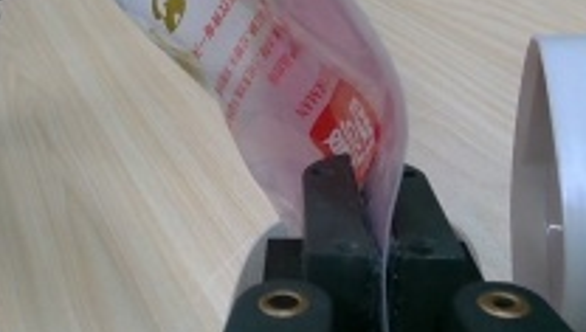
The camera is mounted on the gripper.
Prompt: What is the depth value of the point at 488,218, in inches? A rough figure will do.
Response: 12 inches

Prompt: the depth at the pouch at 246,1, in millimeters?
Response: 135 millimeters

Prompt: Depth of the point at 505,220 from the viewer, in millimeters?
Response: 297 millimeters

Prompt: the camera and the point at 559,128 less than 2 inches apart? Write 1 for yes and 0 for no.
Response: 0

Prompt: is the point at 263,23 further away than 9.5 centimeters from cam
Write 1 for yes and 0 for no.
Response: 1

